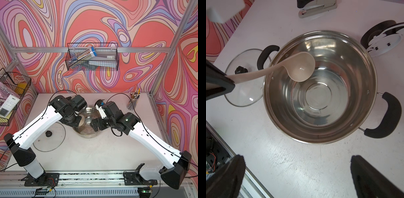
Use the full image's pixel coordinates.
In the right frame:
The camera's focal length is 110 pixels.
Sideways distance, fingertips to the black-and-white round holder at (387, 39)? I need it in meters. 0.218 m to the right.
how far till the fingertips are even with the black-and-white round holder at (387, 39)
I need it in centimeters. Approximately 25.2 cm.
